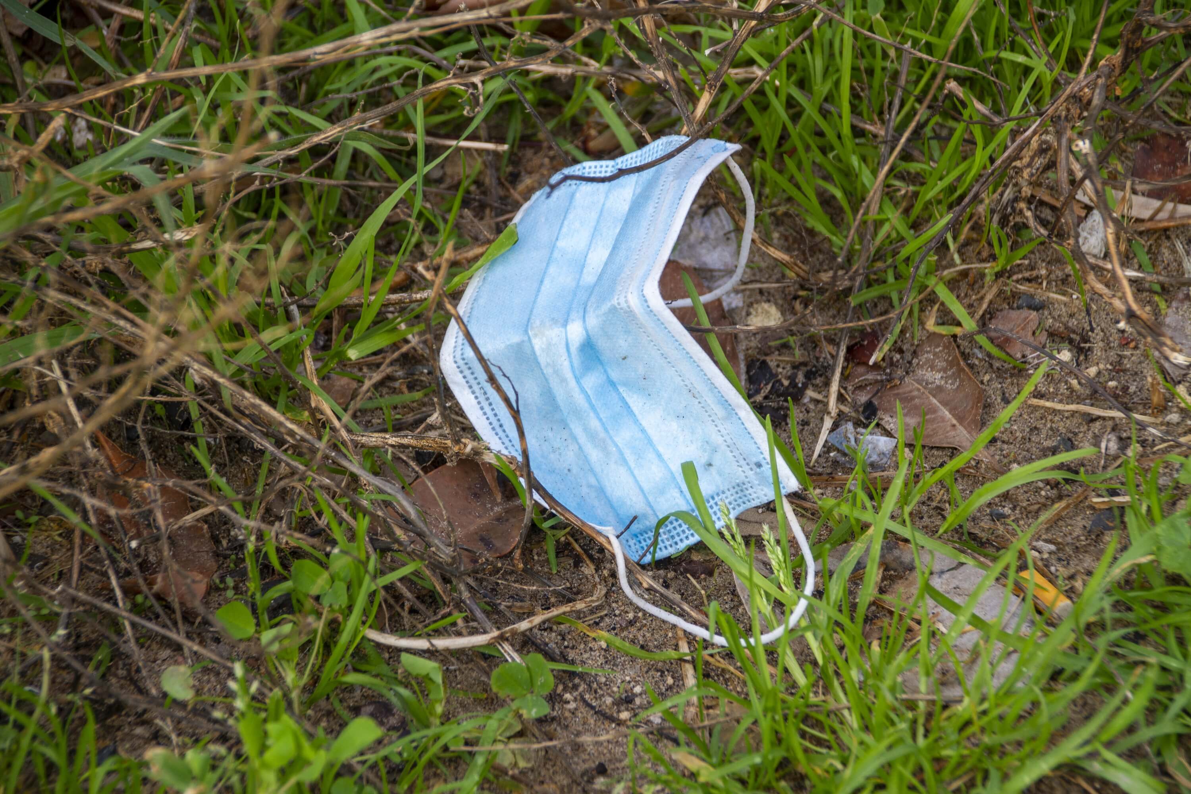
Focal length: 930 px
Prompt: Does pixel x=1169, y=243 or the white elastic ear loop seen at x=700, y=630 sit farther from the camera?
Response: pixel x=1169, y=243

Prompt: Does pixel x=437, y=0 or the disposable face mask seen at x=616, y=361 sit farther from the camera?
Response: pixel x=437, y=0

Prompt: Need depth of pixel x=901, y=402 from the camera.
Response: about 434 millimetres

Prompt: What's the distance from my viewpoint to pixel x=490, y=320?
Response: about 425 millimetres

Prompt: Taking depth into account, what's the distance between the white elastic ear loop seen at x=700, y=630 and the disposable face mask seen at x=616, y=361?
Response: about 123 millimetres

